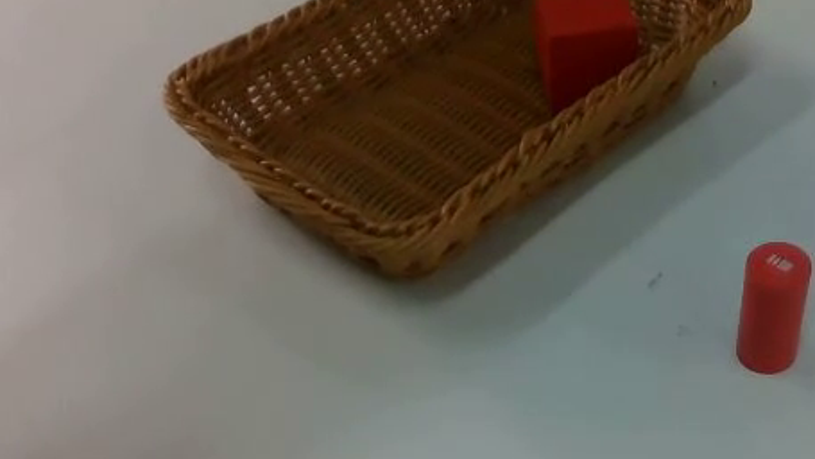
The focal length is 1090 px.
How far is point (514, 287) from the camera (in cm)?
56.0
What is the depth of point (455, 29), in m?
0.68
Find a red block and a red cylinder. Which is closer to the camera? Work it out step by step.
Red block: at (584, 20), depth ≈ 59.3 cm
Red cylinder: at (776, 285), depth ≈ 47.1 cm
Compare the depths: 47.1 < 59.3
Closer: red cylinder
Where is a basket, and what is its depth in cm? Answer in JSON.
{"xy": [382, 112], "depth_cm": 63.7}
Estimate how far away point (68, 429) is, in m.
0.51
